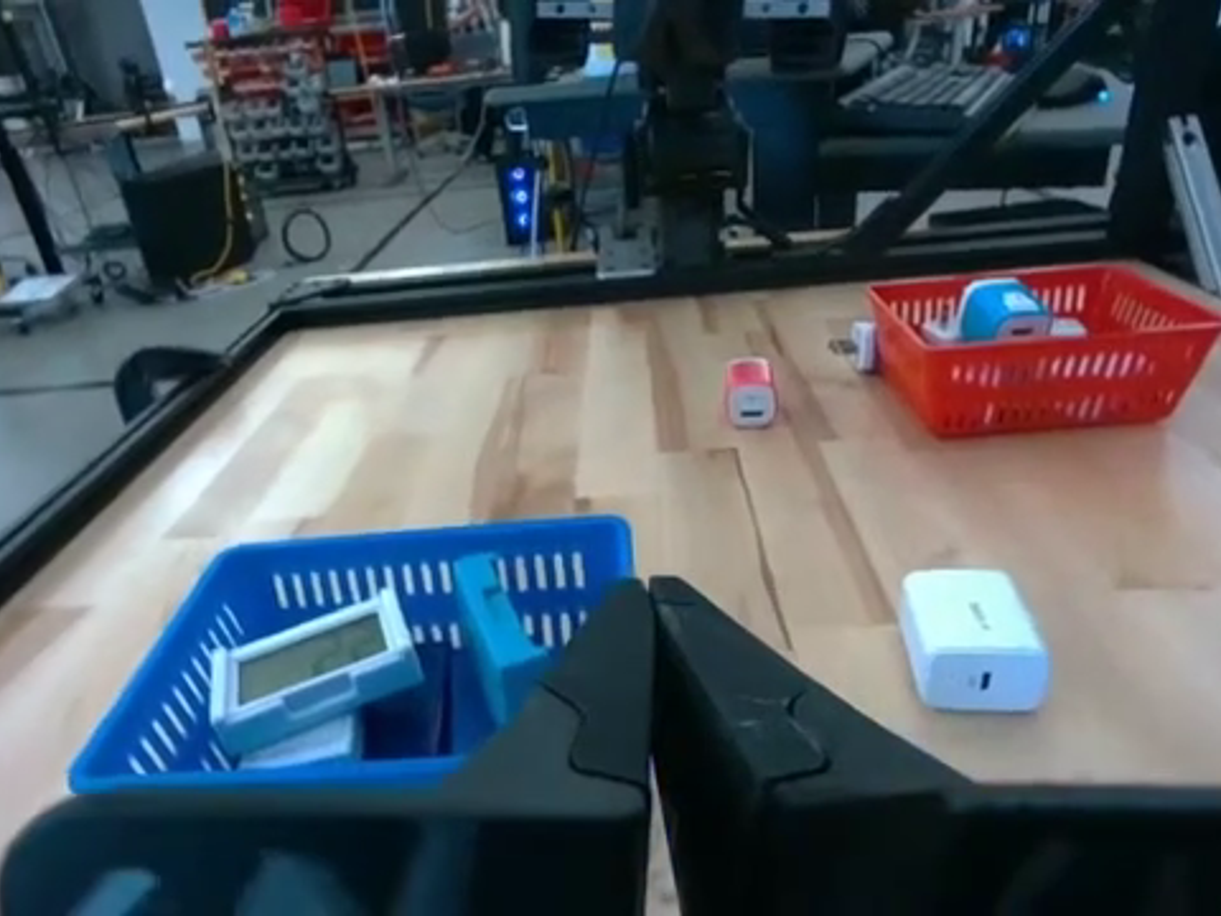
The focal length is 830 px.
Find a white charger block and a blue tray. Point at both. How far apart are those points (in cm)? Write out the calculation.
White charger block: at (980, 660), depth ≈ 26.5 cm
Blue tray: at (273, 583), depth ≈ 30.6 cm
Offset in the image plane ≈ 24.4 cm
Depth offset = 30.6 - 26.5 = 4.1 cm
Distance = √(offset in the image plane² + depth offset²) = √(24.4² + 4.1²) = 24.7 cm
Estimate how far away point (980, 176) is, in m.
0.886
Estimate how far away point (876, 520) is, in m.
0.380
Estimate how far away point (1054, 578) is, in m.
0.331
